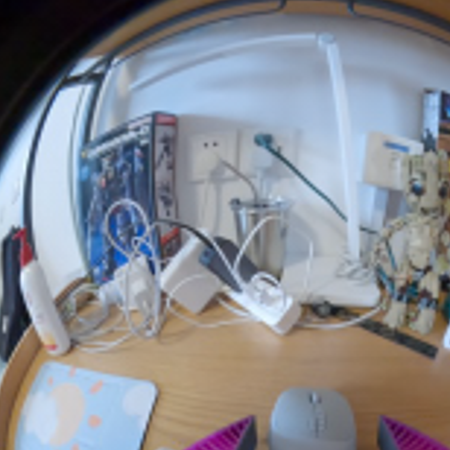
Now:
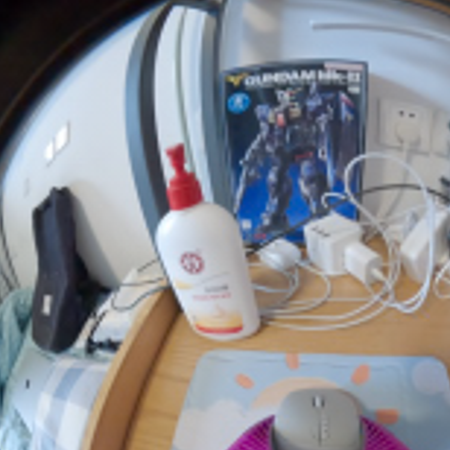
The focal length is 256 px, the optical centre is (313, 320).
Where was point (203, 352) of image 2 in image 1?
[44, 361]
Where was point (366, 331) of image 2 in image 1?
[119, 355]
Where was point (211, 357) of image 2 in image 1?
[46, 365]
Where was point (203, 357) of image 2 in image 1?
[43, 365]
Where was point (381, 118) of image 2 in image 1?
[188, 156]
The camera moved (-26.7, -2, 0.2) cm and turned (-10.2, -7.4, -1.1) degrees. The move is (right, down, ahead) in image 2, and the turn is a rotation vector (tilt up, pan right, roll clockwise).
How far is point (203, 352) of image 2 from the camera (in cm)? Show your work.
In image 1: (44, 361)
Lens distortion: too large to triangulate
Estimated depth: about 26.4 cm
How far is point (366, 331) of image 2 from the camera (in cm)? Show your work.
In image 1: (119, 355)
Lens distortion: too large to triangulate
Estimated depth: about 27.9 cm
